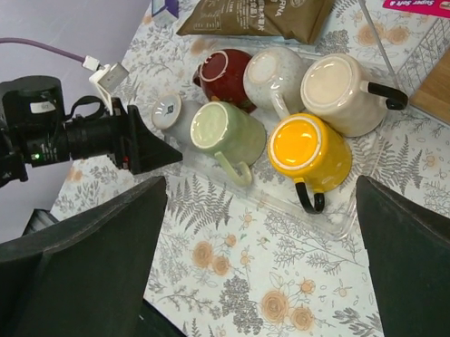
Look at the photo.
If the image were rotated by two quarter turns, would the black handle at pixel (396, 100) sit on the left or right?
Left
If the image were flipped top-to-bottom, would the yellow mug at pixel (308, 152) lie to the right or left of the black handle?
Left
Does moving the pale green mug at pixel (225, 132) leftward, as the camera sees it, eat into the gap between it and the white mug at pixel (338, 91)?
No
